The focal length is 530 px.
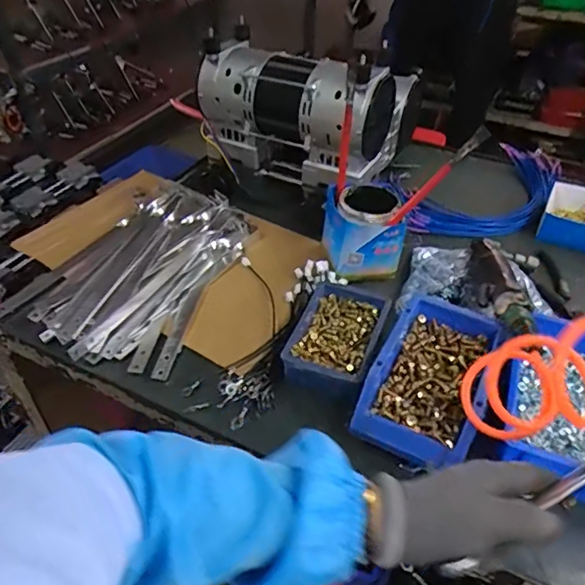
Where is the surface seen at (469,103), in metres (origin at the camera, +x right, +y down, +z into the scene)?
(0.625, -0.666, 1.852)

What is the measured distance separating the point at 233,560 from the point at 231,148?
70.0 centimetres

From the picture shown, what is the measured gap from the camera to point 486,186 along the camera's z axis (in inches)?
39.96

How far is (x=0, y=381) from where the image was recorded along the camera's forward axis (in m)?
1.118

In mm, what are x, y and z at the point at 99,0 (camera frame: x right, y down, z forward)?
(-785, -1188, 2139)

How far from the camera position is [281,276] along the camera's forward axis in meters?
0.818

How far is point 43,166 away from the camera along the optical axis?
1.893 meters

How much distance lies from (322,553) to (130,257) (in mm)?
518

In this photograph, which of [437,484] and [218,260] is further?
[218,260]

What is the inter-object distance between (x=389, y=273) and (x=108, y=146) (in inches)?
82.70

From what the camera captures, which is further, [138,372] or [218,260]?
[218,260]

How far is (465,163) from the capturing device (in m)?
1.015

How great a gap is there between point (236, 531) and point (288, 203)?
753 mm

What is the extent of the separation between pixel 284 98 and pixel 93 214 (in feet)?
1.178

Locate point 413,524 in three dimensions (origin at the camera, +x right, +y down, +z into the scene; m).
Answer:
(0.085, 0.164, 0.371)

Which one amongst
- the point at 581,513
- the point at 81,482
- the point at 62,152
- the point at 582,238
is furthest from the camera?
the point at 62,152

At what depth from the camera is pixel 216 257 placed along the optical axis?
0.765 meters

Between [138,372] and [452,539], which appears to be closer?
[452,539]

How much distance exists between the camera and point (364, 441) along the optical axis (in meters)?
0.541

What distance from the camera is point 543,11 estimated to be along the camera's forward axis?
1856 mm

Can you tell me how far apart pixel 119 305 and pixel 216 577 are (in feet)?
1.329

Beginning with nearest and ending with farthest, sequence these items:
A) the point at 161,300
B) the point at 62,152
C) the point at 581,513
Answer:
the point at 581,513
the point at 161,300
the point at 62,152

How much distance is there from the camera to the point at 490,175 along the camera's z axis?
39.85 inches
